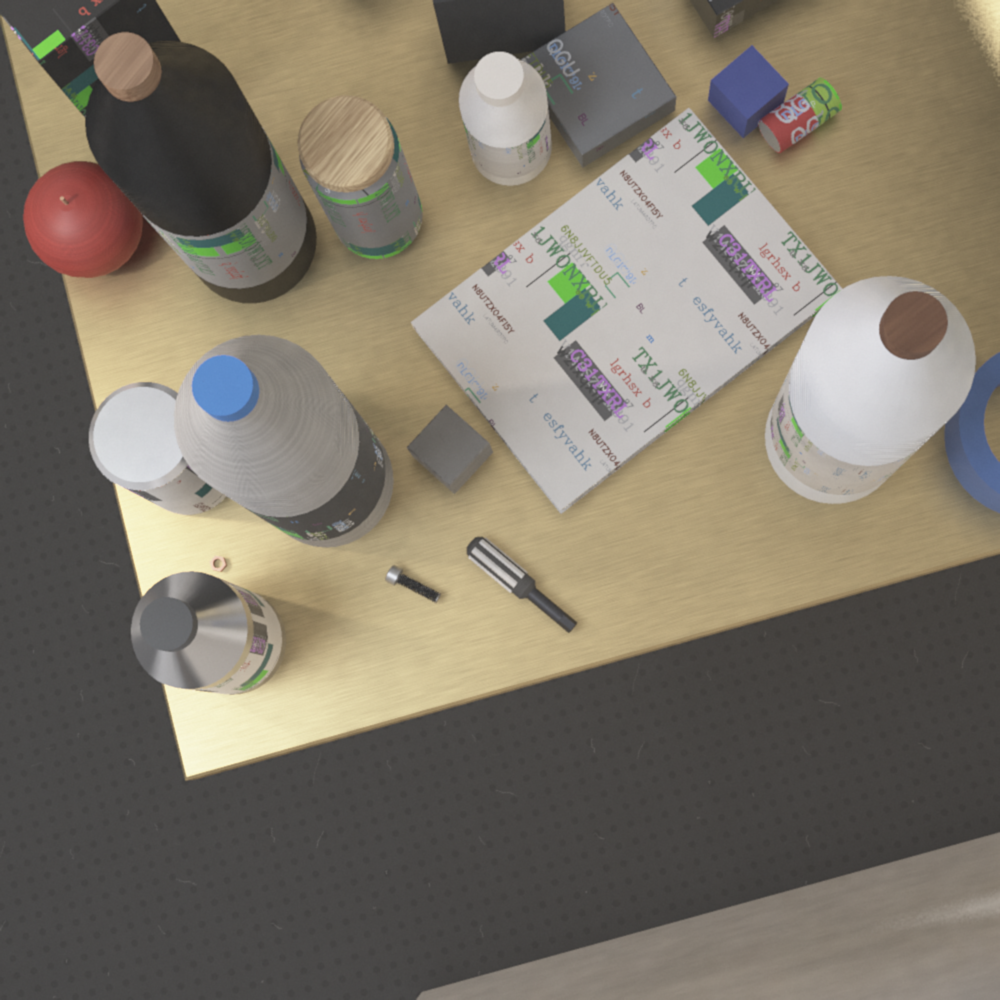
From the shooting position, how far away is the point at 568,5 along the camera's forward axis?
1.18 meters

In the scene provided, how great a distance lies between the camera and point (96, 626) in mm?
2027

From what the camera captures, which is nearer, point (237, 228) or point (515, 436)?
point (237, 228)

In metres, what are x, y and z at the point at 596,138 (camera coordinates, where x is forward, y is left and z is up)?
(1.132, -0.064, 0.238)

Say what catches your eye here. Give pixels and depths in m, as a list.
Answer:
- book [626, 309]: 1.125 m

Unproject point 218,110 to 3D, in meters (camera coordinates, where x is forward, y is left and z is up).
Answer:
(0.916, 0.150, 0.208)

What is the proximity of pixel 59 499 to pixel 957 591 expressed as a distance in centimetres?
105.9

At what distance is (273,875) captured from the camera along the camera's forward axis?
1.97 m

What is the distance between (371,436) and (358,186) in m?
0.15

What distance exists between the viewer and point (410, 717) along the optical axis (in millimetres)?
1119

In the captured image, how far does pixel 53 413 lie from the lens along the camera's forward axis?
2067 millimetres

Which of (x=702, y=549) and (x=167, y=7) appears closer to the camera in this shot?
(x=702, y=549)

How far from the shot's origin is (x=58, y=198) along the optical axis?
110.5 centimetres

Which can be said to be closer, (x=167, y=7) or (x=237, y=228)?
(x=237, y=228)

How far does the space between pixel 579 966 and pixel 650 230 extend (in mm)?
924

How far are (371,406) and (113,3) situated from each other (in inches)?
12.16

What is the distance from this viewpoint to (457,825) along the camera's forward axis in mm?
1967

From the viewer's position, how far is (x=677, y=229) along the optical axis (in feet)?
3.71
